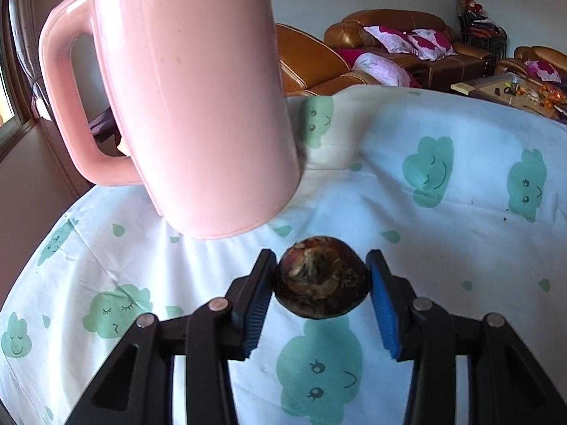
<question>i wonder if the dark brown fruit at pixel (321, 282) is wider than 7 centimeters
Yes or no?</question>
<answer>no</answer>
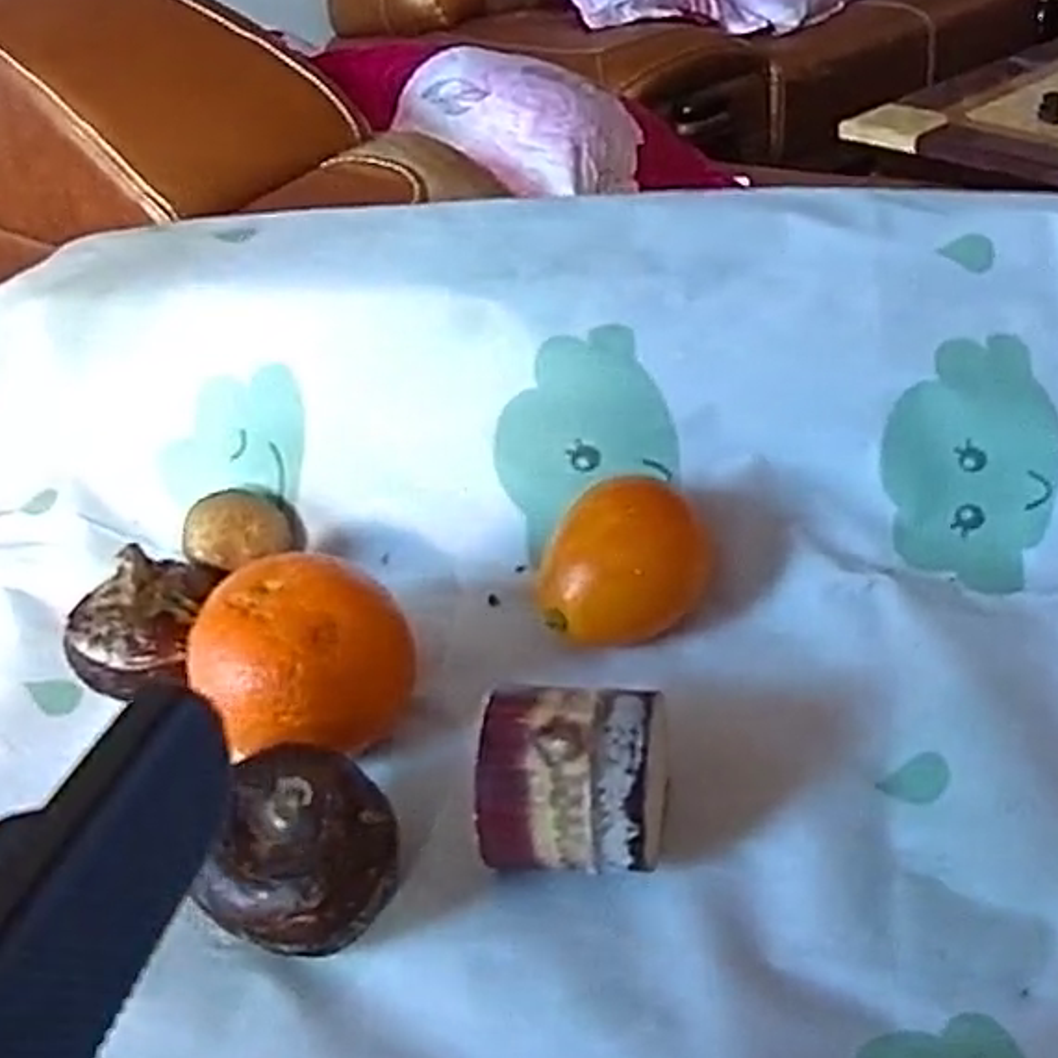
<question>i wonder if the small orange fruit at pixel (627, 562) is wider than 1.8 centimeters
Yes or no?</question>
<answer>yes</answer>
